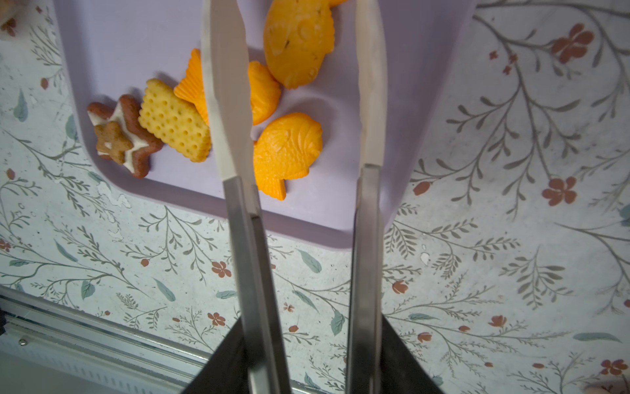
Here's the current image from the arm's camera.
Need the closer of point (540, 248) and the cookies at (289, 149) to the camera.
=> The cookies at (289, 149)
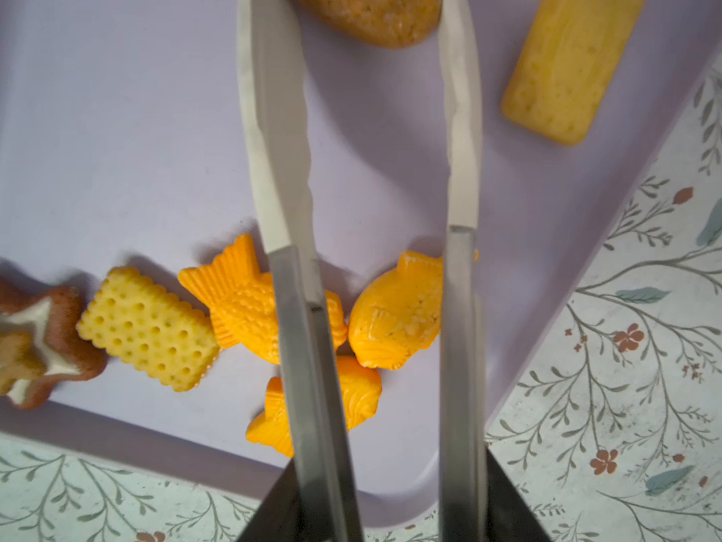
Need the closer of the pale rectangle at (572, 57) and point (491, 525) to the camera.
=> Point (491, 525)
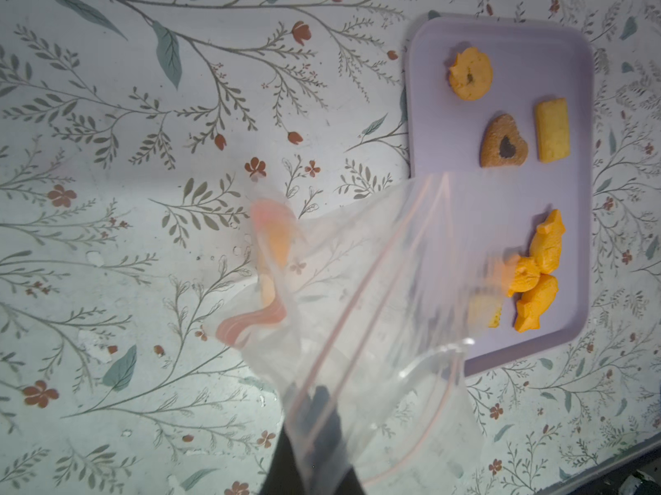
Need the closer of point (564, 20) and point (75, 470) to the camera.
=> Point (75, 470)
